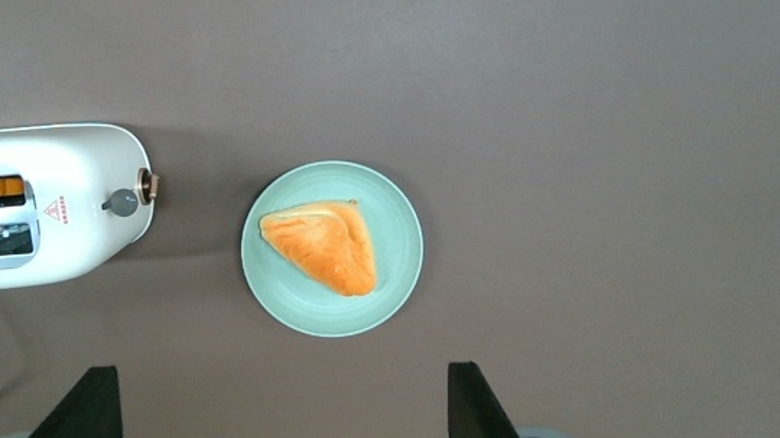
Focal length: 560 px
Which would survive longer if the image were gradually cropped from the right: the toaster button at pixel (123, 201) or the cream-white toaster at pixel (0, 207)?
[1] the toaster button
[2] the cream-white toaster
[2] the cream-white toaster
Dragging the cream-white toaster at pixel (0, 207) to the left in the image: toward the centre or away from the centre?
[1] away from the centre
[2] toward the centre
[1] away from the centre
